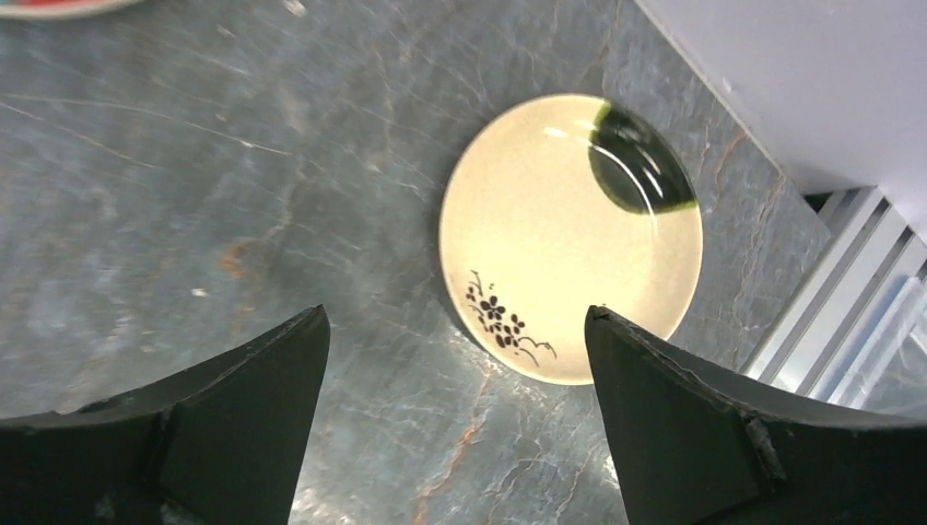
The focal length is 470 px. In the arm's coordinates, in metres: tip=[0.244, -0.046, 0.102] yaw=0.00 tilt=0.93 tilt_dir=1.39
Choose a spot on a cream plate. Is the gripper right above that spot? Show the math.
Cream plate: at (570, 234)
Going straight down, the gripper lands at: (414, 300)
Gap right in the image ≈ 0.086 m
Gap up in the image ≈ 0.035 m
Image right, in the arm's axes = (cos(yaw), sin(yaw)) = (cos(0.00), sin(0.00)) = (1.000, 0.000)
Image up, in the arm's axes = (-sin(yaw), cos(yaw)) = (0.000, 1.000)
Move = gap right × image right + gap up × image up = 0.086 × (1.000, 0.000) + 0.035 × (0.000, 1.000) = (0.086, 0.035) m
Goal = tip + move = (0.244, -0.046) + (0.086, 0.035) = (0.330, -0.011) m
Distance to move = √(0.086² + 0.035²) = 0.093 m
Lined up (within 0.02 m)? 0.093 ≥ 0.02, so no
